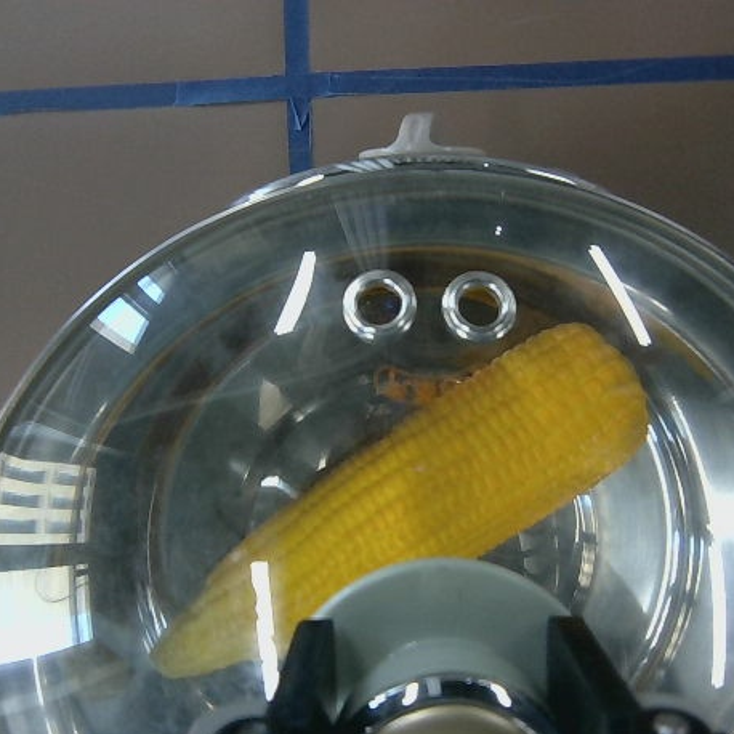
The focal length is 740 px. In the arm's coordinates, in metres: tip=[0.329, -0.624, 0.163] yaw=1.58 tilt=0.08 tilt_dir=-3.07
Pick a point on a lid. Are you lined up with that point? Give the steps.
Lid: pixel (310, 319)
Going straight down, the gripper lands at: (439, 658)
Gap right in the image ~ -0.035 m
Gap up in the image ~ 0.078 m
Image right, in the arm's axes = (cos(yaw), sin(yaw)) = (cos(1.58), sin(1.58)) = (-0.009, 1.000)
Image up, in the arm's axes = (-sin(yaw), cos(yaw)) = (-1.000, -0.009)
Move = gap right * image right + gap up * image up = -0.035 * (-0.009, 1.000) + 0.078 * (-1.000, -0.009) = (-0.078, -0.036) m
Target = tip + move = (0.329, -0.624) + (-0.078, -0.036) = (0.251, -0.660) m
Length of the move = sqrt((-0.078)**2 + (-0.036)**2) = 0.086 m
Lined up (within 0.02 m)? 0.086 >= 0.02, so no
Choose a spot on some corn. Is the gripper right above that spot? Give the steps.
Corn: pixel (545, 420)
Going straight down, the gripper lands at: (439, 658)
Gap right in the image ~ 0.036 m
Gap up in the image ~ 0.047 m
Image right, in the arm's axes = (cos(yaw), sin(yaw)) = (cos(1.58), sin(1.58)) = (-0.009, 1.000)
Image up, in the arm's axes = (-sin(yaw), cos(yaw)) = (-1.000, -0.009)
Move = gap right * image right + gap up * image up = 0.036 * (-0.009, 1.000) + 0.047 * (-1.000, -0.009) = (-0.047, 0.036) m
Target = tip + move = (0.329, -0.624) + (-0.047, 0.036) = (0.282, -0.588) m
Length of the move = sqrt((-0.047)**2 + 0.036**2) = 0.059 m
Lined up (within 0.02 m)? 0.059 >= 0.02, so no
